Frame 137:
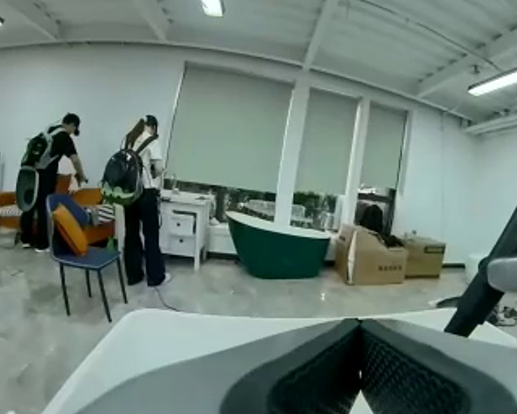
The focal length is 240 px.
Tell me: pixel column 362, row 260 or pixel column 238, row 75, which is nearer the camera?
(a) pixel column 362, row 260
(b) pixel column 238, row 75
(a)

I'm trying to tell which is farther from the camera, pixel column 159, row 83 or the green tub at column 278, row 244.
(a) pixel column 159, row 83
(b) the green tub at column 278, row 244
(a)

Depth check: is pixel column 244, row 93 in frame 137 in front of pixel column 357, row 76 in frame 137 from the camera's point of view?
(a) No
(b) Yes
(a)

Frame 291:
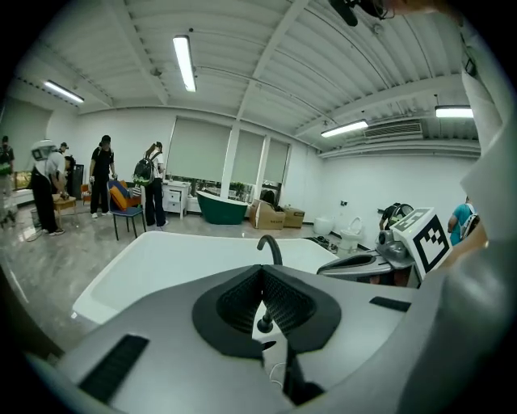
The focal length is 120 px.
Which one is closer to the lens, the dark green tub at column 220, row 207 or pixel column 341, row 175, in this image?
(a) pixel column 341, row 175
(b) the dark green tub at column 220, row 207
(b)

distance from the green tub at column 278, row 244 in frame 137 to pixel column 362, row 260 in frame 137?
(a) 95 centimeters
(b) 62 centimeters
(a)

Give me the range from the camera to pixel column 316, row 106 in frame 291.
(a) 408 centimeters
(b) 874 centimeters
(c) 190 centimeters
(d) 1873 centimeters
(c)

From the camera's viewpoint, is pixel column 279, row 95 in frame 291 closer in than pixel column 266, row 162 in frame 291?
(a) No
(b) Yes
(b)

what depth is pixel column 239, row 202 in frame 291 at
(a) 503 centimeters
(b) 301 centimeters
(b)

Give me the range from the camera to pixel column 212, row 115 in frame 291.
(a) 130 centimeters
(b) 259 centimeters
(b)

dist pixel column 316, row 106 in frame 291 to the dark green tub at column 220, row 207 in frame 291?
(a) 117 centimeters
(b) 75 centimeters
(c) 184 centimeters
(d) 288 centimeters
(d)

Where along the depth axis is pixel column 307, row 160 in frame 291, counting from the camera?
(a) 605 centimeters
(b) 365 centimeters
(b)

